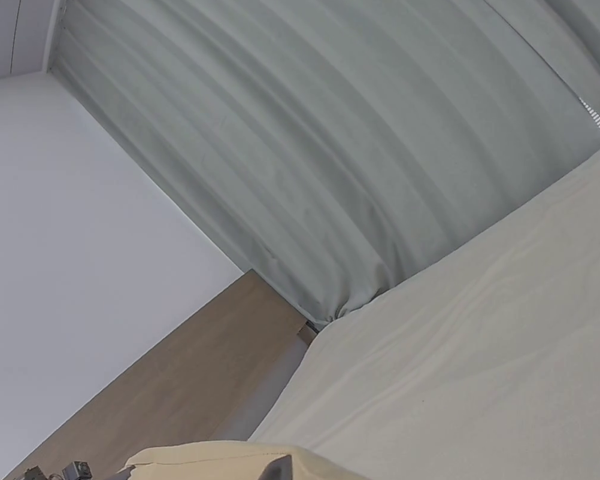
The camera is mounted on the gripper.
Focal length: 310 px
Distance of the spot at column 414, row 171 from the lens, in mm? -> 1064
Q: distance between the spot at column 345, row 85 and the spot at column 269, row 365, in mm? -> 1132
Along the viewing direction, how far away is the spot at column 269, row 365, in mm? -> 1259
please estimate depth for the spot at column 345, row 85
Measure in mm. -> 1046
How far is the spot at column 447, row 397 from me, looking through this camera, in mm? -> 456
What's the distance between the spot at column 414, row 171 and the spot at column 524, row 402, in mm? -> 873
